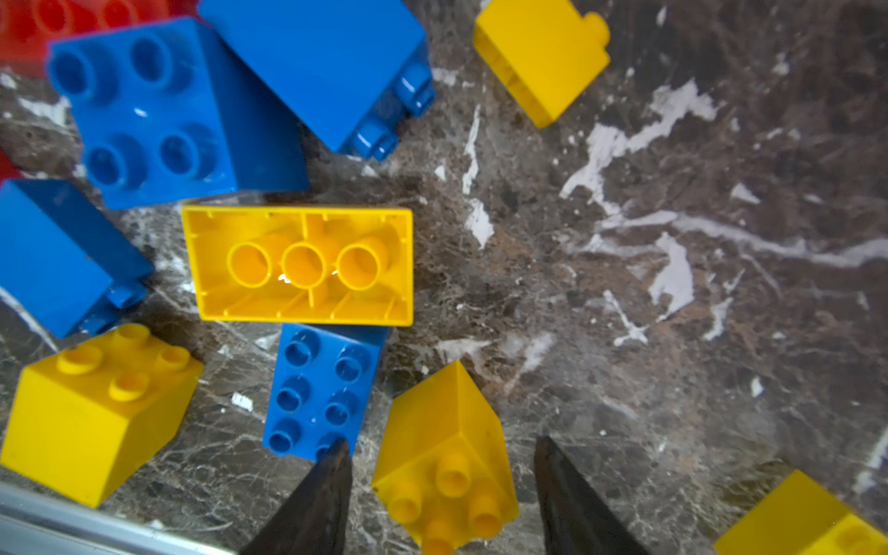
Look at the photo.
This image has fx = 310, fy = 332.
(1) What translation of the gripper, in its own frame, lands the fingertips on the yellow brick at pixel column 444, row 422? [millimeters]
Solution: 1 millimetre right, 12 millimetres up and 2 millimetres forward from the fingertips.
